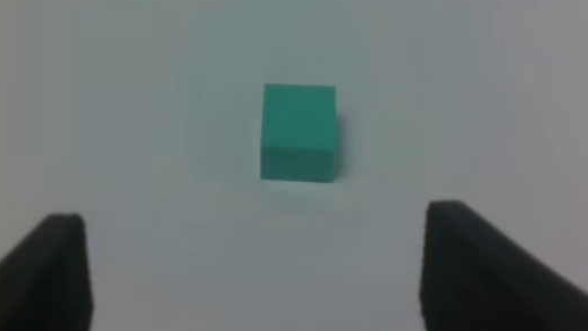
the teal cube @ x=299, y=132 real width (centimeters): 4
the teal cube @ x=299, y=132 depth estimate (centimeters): 37
